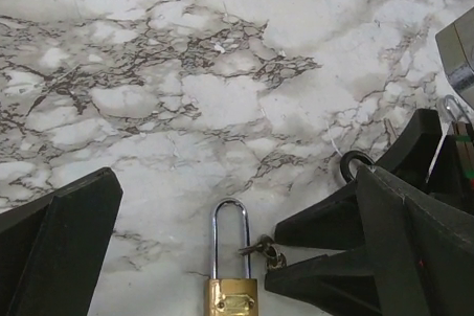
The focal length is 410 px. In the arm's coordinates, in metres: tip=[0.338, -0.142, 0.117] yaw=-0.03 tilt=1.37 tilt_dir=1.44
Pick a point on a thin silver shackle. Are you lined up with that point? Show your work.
Thin silver shackle: pixel (226, 202)
Where the gripper would land if lowered straight down: (161, 232)
Gap right in the picture: about 0.038 m
Gap up in the picture: about 0.022 m
Picture right, in the arm's axes = (cos(yaw), sin(yaw)) = (cos(-0.03), sin(-0.03)) = (1.000, -0.030)
Picture up, in the arm's axes = (-sin(yaw), cos(yaw)) = (0.030, 1.000)
Move = gap right * picture right + gap up * picture up = 0.038 * (1.000, -0.030) + 0.022 * (0.030, 1.000) = (0.039, 0.021) m
New position = tip + move = (0.338, -0.142) + (0.039, 0.021) = (0.377, -0.121) m
Distance to move = sqrt(0.039^2 + 0.021^2) = 0.044 m
Lined up (within 0.02 m)? 0.044 >= 0.02, so no
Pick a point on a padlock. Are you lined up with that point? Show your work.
Padlock: pixel (230, 297)
Where the gripper would land if lowered straight down: (161, 232)
Gap right in the picture: about 0.039 m
Gap up in the picture: about -0.034 m
Picture right, in the arm's axes = (cos(yaw), sin(yaw)) = (cos(-0.03), sin(-0.03)) = (1.000, -0.030)
Picture up, in the arm's axes = (-sin(yaw), cos(yaw)) = (0.030, 1.000)
Move = gap right * picture right + gap up * picture up = 0.039 * (1.000, -0.030) + (-0.034) * (0.030, 1.000) = (0.038, -0.035) m
New position = tip + move = (0.338, -0.142) + (0.038, -0.035) = (0.376, -0.177) m
Distance to move = sqrt(0.038^2 + (-0.035)^2) = 0.052 m
Lined up (within 0.02 m)? 0.052 >= 0.02, so no
